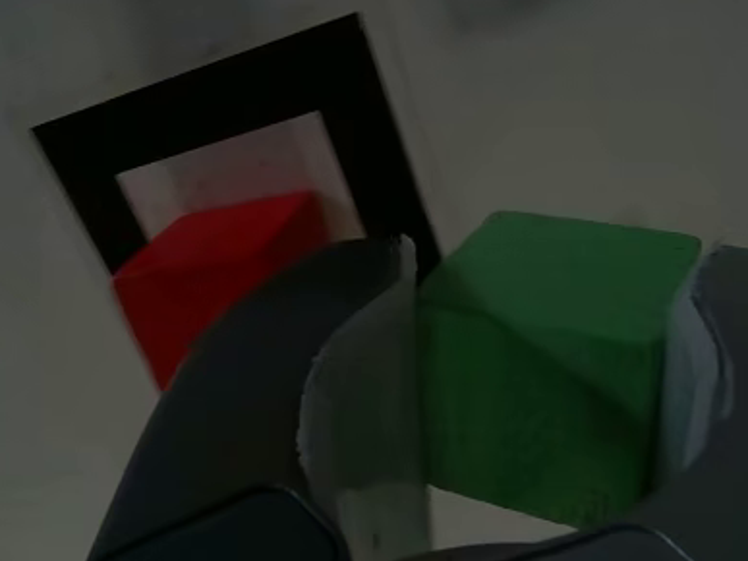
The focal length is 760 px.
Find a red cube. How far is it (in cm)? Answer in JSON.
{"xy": [215, 254], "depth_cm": 17.0}
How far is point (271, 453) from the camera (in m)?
0.08
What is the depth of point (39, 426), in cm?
25.6
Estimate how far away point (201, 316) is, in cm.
17.1
